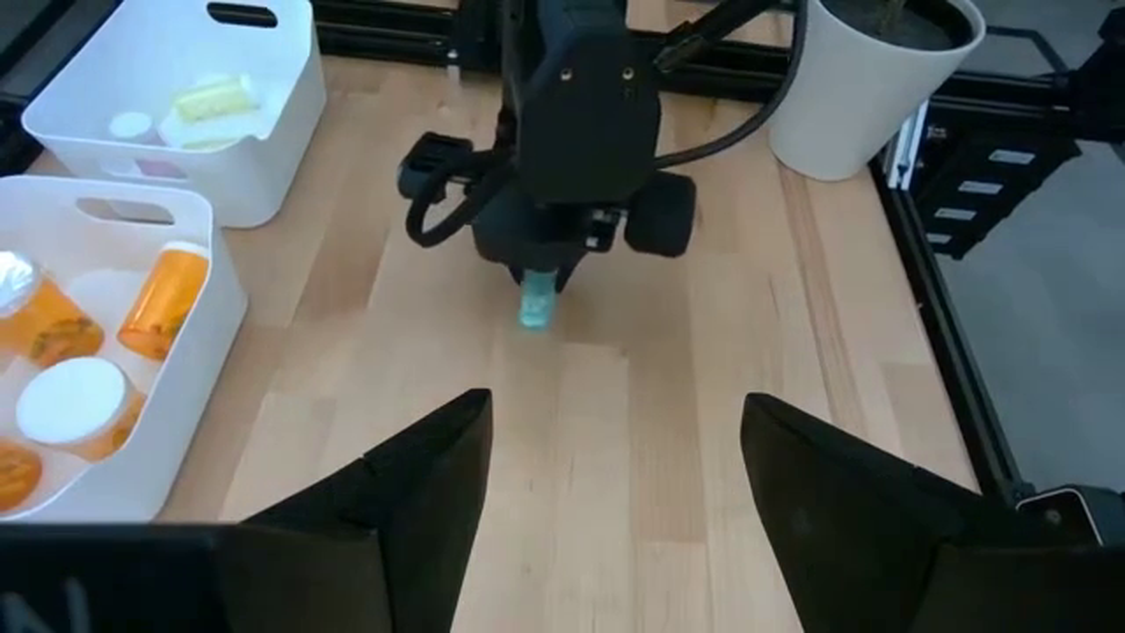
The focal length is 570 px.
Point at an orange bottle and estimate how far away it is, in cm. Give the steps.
Pixel: (169, 292)
Opposite edges: (138, 352), (193, 245)
Size in the image = sqrt((193 - 138)**2 + (352 - 245)**2) = 120 px
Actual size ~ 7.2 cm
Depth = focal length * actual size / size in the image = 570 * 7.2 / 120 = 34.2 cm
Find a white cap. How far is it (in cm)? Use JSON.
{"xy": [72, 403], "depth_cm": 27.8}
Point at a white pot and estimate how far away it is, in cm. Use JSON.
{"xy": [865, 80], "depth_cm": 43.3}
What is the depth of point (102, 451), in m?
0.288
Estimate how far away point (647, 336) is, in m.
0.413
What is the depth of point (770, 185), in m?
0.516
